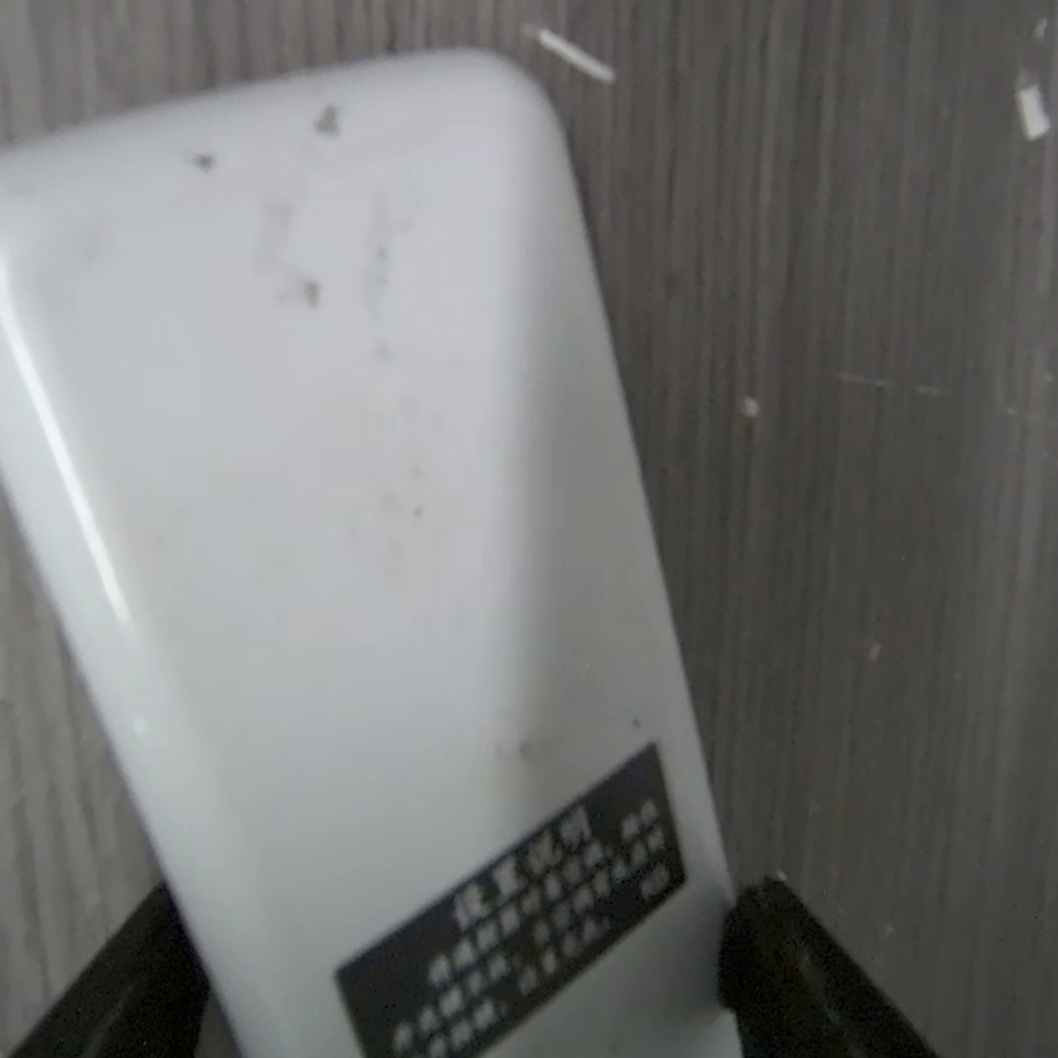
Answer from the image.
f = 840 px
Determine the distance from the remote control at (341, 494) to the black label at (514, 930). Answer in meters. Approx. 0.041 m.
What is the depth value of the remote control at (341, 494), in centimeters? Approx. 6.8 cm.
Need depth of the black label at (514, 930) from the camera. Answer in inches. Approx. 3.0 in.
